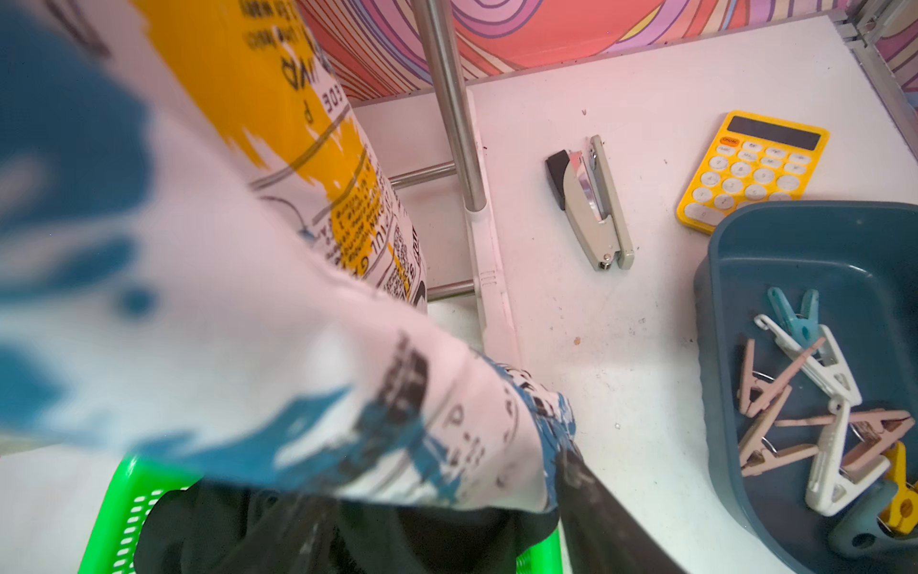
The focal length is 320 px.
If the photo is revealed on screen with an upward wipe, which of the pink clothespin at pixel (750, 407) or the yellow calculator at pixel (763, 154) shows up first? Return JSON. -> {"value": "the pink clothespin"}
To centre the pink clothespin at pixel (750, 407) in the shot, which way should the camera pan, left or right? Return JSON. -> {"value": "right"}
